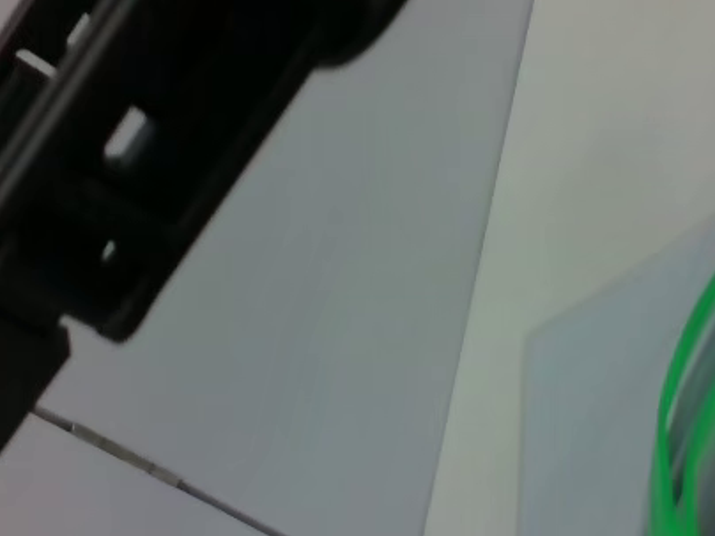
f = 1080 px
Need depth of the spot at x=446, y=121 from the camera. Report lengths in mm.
558 millimetres
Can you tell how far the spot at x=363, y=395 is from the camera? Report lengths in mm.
469 millimetres
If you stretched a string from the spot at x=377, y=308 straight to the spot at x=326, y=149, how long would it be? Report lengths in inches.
3.0 inches
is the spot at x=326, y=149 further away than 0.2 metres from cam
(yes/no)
yes
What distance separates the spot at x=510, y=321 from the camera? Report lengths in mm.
505 millimetres
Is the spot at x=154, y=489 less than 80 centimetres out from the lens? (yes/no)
yes
